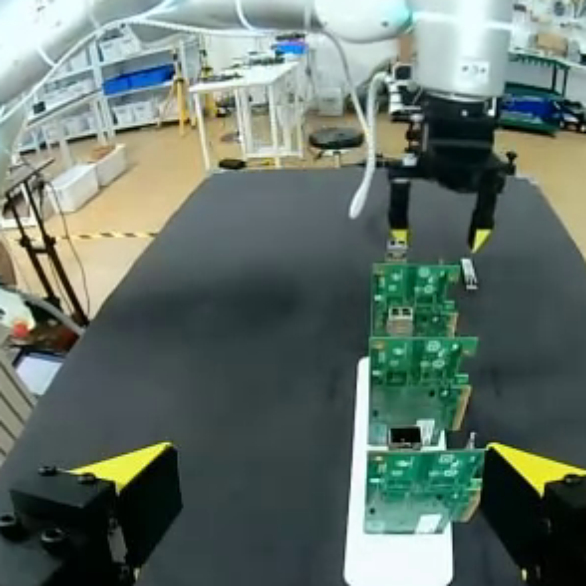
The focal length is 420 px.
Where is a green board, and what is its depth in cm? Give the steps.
Location: (415, 305)
Opposite edges: (373, 299), (451, 299)
Size in the image = 451 - 373 = 78 px
Physical size ~ 6.0 cm
Distance = focal length * physical size / size in the image = 420 * 6.0 / 78 = 32.3 cm
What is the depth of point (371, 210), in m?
0.675
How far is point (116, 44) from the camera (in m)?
3.301
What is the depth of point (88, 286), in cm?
180.7
